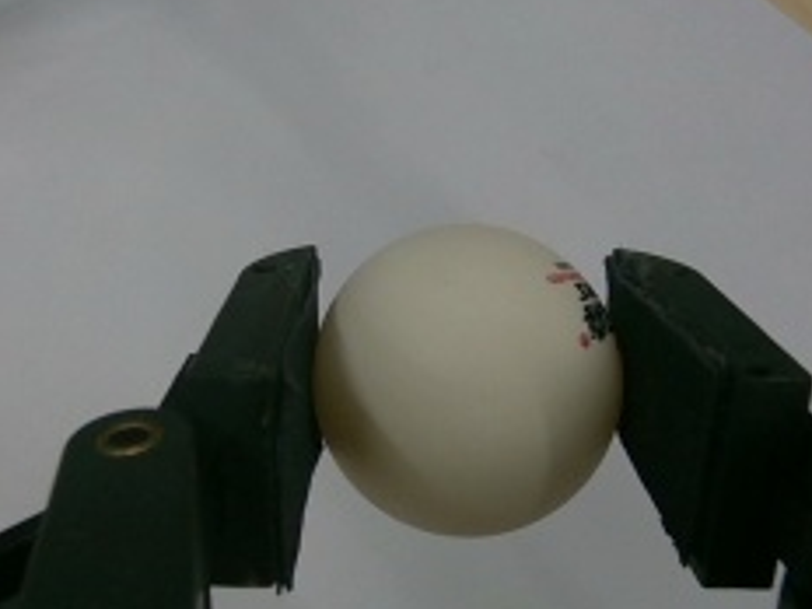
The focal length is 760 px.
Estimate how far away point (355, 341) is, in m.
0.09
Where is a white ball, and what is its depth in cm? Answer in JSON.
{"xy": [467, 376], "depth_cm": 8.5}
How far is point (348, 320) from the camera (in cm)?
9.3
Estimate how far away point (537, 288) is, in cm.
9.2
